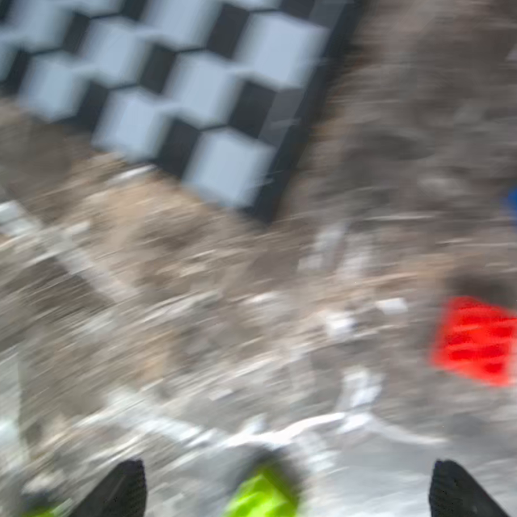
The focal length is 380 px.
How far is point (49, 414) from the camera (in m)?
0.256
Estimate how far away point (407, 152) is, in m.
0.208
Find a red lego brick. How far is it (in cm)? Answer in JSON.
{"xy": [480, 331], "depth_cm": 17.7}
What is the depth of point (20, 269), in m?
0.269
